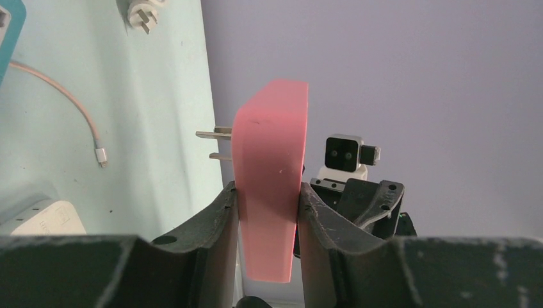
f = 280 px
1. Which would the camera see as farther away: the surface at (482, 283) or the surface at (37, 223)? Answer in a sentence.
Of the surface at (482, 283) and the surface at (37, 223), the more remote from the camera is the surface at (37, 223).
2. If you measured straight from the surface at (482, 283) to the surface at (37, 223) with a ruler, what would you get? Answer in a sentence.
distance from the surface at (482, 283) to the surface at (37, 223) is roughly 269 mm
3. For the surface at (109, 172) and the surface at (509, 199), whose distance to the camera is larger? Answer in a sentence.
Depth comparison of the surface at (109, 172) and the surface at (509, 199): the farther is the surface at (509, 199).
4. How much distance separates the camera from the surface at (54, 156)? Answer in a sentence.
The distance between the lens and the surface at (54, 156) is 236 mm.
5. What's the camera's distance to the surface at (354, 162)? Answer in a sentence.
In camera coordinates, the surface at (354, 162) has a depth of 333 mm.
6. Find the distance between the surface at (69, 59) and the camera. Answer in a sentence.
The surface at (69, 59) sits 251 mm from the camera.
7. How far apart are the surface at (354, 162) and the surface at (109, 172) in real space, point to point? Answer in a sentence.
The surface at (109, 172) lies at a distance from the surface at (354, 162) of about 279 mm.
